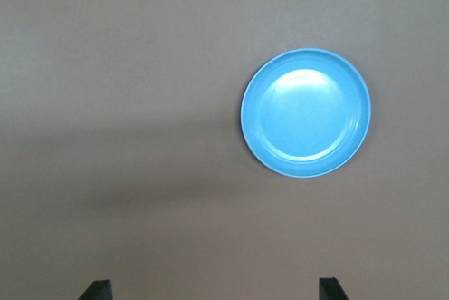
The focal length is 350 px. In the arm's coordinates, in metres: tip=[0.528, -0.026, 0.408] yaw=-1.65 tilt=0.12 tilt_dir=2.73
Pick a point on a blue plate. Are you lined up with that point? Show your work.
Blue plate: pixel (305, 113)
Going straight down, the gripper lands at: (240, 136)
Offset right in the image ≈ 0.101 m
Offset up in the image ≈ 0.036 m
Image right, in the arm's axes = (cos(yaw), sin(yaw)) = (cos(-1.65), sin(-1.65)) = (-0.079, -0.997)
Image up, in the arm's axes = (-sin(yaw), cos(yaw)) = (0.997, -0.079)
Move = offset right × image right + offset up × image up = 0.101 × (-0.079, -0.997) + 0.036 × (0.997, -0.079) = (0.028, -0.104) m
New position = tip + move = (0.528, -0.026) + (0.028, -0.104) = (0.556, -0.130) m
Distance to move = √(0.028² + (-0.104)²) = 0.108 m
Lined up (within 0.02 m)? 0.108 ≥ 0.02, so no
